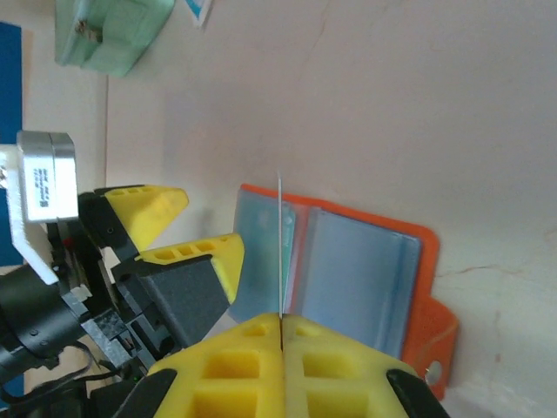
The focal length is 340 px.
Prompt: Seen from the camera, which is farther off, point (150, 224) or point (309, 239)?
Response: Point (150, 224).

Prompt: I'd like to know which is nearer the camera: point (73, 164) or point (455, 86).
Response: Point (455, 86).

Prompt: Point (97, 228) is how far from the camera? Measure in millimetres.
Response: 260 millimeters.

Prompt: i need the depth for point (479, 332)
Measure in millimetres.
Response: 135 millimeters.

